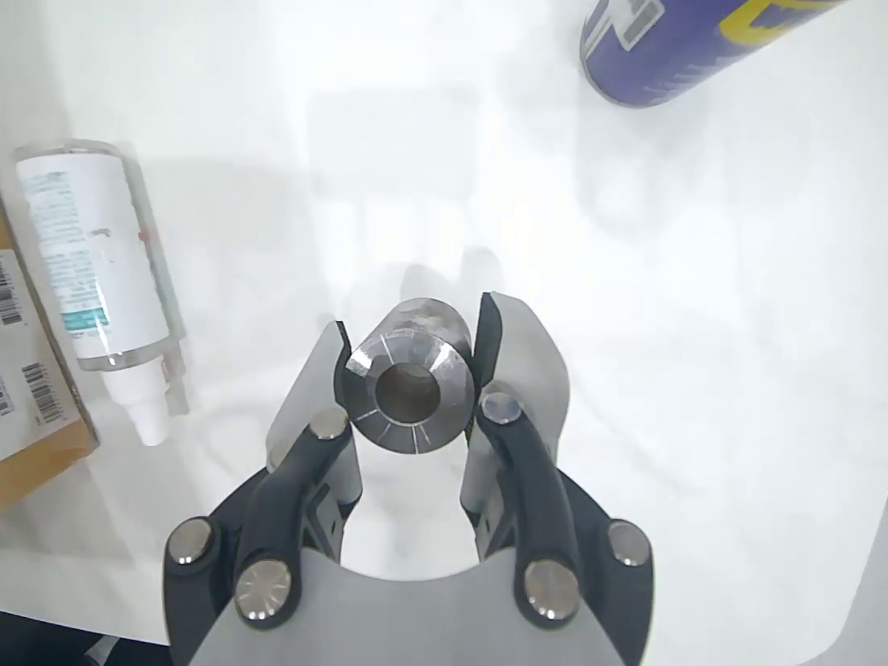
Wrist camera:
In the depth comparison of the blue spray can located at (711,3) and the white table located at (439,45), the closer one is the blue spray can.
In this image, the depth of the white bottle located at (95,260) is roughly 16cm.
